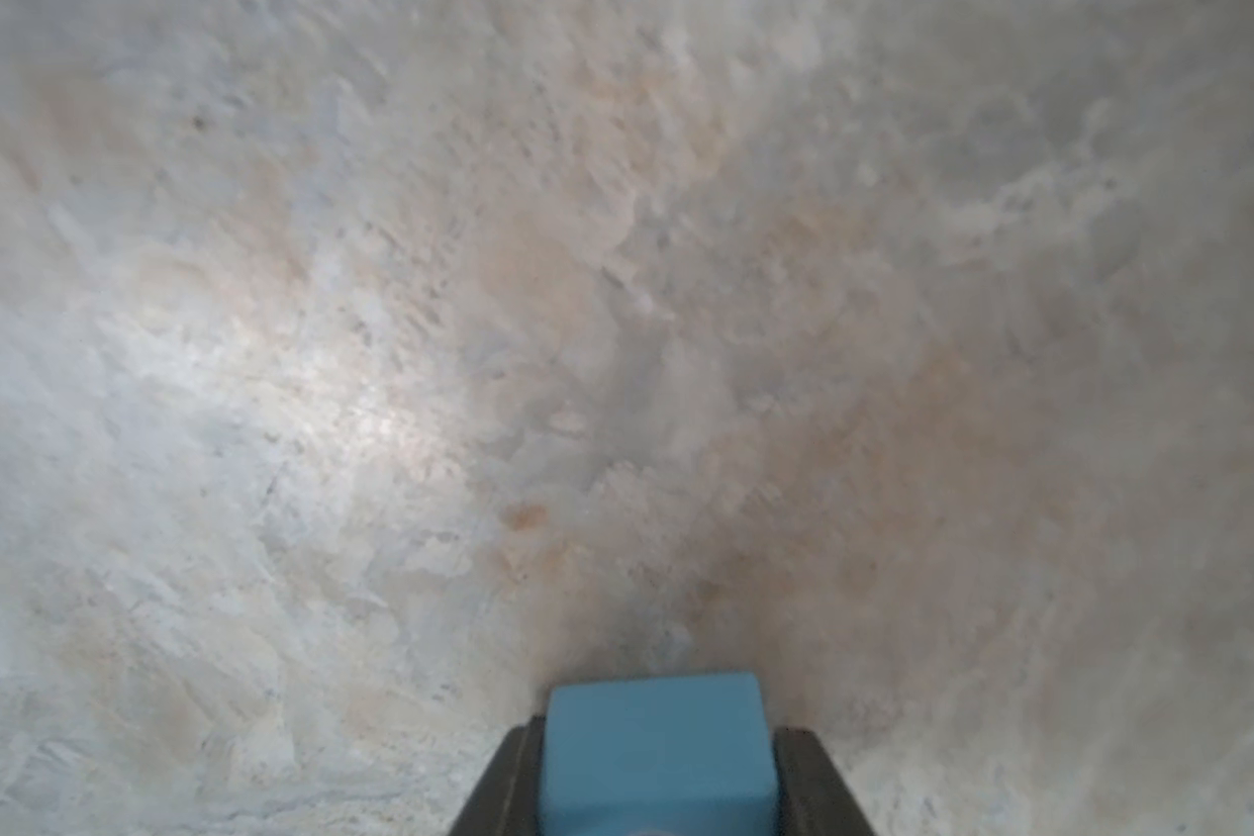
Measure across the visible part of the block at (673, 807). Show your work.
Actual span: about 2.8 cm
Edge pixels: (540, 807), (776, 807)
Span in pixels = 776 - 540 = 236 px
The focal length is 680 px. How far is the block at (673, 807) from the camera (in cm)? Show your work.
Distance = focal length * actual span / span in pixels = 680 * 2.8 / 236 = 8.1 cm
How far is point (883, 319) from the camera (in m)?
0.08
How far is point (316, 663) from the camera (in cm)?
9.8
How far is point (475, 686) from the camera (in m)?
0.10
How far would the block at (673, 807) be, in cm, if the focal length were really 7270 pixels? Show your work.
Distance = focal length * actual span / span in pixels = 7270 * 2.8 / 236 = 86.3 cm
